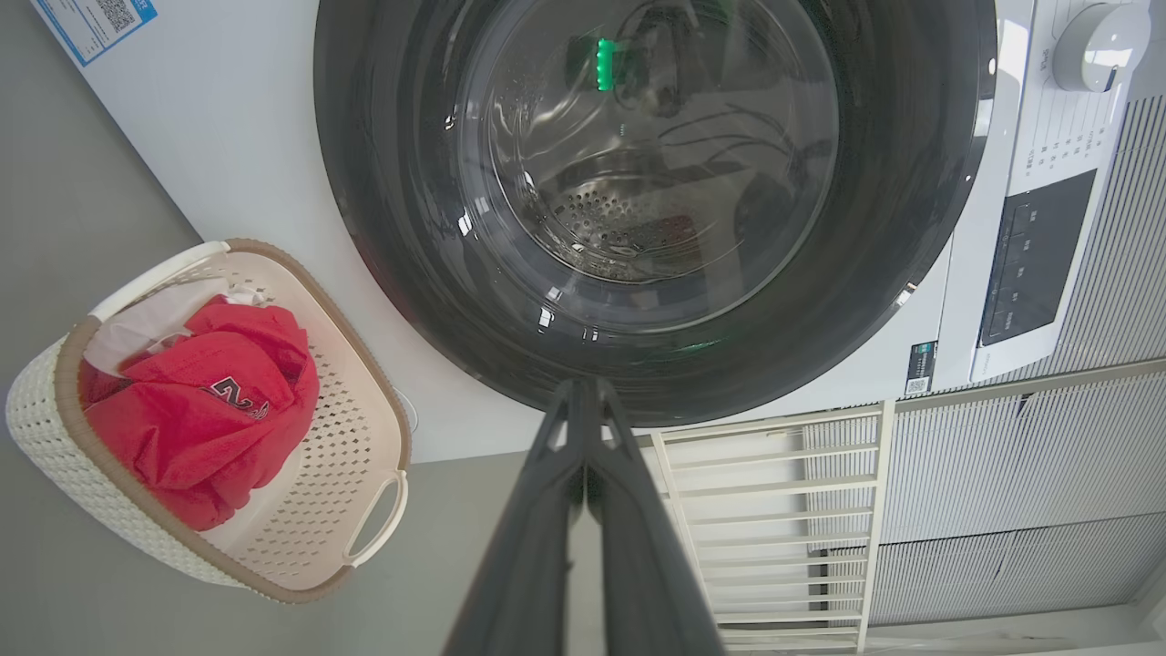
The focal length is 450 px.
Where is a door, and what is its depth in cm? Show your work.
Position in the image: (383, 227)
Opposite edges: (342, 213), (960, 213)
Apparent size = 960 - 342 = 618 px
Physical size ≈ 47.3 cm
Distance = focal length × physical size / apparent size = 450 × 47.3 / 618 = 34.4 cm
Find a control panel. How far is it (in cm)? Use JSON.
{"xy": [1029, 256], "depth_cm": 37.1}
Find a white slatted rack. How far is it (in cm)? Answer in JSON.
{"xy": [774, 511], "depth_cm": 175.2}
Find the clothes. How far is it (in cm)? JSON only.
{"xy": [201, 410], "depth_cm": 30.3}
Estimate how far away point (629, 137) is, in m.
0.376
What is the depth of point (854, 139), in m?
0.317
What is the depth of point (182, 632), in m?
0.371
